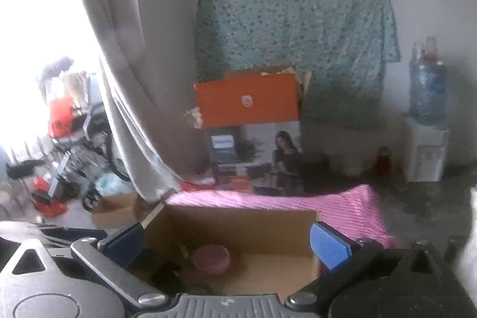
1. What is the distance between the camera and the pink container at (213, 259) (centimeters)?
46 centimeters
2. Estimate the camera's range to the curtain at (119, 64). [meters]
1.16 meters
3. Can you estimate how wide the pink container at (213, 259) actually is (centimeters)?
7 centimeters
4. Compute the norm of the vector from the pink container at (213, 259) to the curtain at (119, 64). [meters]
1.10 meters
